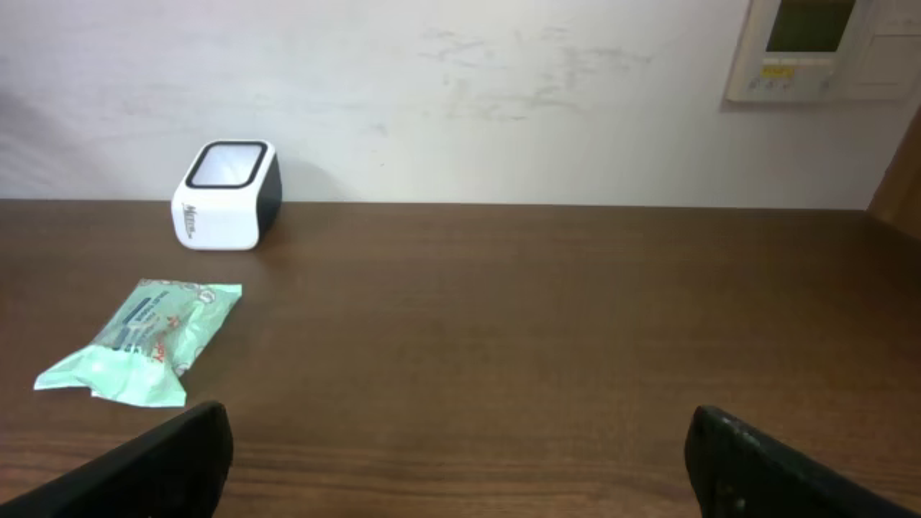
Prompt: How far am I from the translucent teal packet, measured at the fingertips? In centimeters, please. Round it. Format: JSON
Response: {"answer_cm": 30}

